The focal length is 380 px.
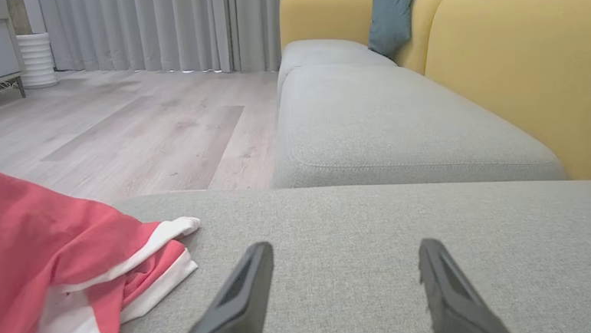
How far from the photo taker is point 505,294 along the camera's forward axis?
10.59 inches

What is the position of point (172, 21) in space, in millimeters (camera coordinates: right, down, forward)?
(-1099, -1293, 3737)

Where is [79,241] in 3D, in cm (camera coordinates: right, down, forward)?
(-14.8, 5.2, 26.9)

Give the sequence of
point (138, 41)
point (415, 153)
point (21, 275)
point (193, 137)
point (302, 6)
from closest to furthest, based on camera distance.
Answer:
point (21, 275) < point (415, 153) < point (193, 137) < point (302, 6) < point (138, 41)

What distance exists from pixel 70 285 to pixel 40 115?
2.513m

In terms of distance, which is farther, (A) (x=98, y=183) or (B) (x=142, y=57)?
(B) (x=142, y=57)

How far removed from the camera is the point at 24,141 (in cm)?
194.0

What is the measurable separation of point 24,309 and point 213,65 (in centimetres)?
382.0

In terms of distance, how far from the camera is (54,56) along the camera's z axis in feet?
12.672

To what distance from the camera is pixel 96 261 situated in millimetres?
271

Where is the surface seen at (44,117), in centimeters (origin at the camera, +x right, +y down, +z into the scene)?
(-141.5, -27.1, 233.4)

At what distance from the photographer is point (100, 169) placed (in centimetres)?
158.4

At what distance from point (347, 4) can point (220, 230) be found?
2.618 metres

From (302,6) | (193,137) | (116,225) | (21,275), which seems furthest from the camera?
(302,6)

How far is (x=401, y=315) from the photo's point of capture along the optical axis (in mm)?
258

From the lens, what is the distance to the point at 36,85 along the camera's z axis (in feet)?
10.293

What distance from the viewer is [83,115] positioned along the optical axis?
93.29 inches

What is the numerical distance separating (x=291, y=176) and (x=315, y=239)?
337 millimetres

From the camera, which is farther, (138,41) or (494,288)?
(138,41)

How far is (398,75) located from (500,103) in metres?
0.457

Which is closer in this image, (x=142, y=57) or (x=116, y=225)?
(x=116, y=225)

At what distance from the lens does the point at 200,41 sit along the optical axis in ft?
12.368

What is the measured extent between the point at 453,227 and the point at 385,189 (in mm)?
130
